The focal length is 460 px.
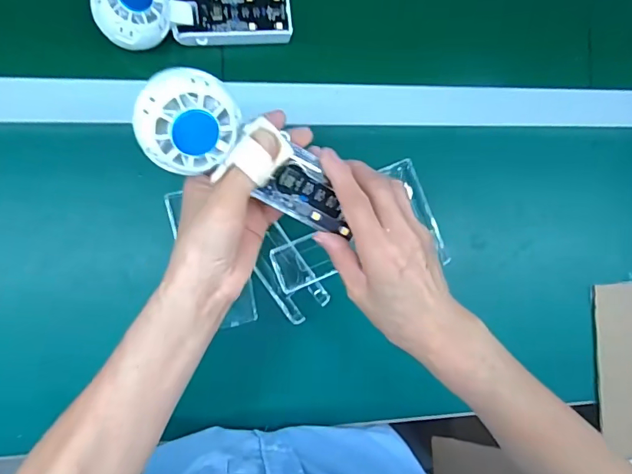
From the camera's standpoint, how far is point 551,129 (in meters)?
0.48

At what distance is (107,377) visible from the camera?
280 mm

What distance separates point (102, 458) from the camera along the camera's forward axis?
276mm

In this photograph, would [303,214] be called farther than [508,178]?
No

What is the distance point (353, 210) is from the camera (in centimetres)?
29.8

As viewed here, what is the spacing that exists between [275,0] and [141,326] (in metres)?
0.32

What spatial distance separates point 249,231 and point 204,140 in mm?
78

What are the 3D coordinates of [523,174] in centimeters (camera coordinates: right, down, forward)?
(21.5, -6.5, 47.6)

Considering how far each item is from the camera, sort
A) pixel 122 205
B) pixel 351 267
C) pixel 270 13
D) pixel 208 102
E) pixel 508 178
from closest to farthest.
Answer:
pixel 208 102 < pixel 351 267 < pixel 270 13 < pixel 508 178 < pixel 122 205

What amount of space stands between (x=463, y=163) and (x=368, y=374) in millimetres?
232

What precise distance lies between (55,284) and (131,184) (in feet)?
0.52

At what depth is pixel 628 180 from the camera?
1.663 ft

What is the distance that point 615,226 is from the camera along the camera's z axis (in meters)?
0.50

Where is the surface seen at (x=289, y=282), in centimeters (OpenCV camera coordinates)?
(-2.5, 4.3, 43.9)

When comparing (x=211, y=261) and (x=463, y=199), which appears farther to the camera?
(x=463, y=199)

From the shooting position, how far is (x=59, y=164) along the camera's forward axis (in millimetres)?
555

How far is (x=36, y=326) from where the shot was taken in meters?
0.57

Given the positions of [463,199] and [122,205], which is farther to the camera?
[122,205]

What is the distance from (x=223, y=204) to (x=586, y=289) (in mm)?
420

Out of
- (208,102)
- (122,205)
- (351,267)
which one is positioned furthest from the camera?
(122,205)

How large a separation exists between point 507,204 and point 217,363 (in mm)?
331

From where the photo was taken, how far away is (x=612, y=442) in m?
0.49

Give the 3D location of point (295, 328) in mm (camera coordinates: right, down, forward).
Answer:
(-20, 88, 444)
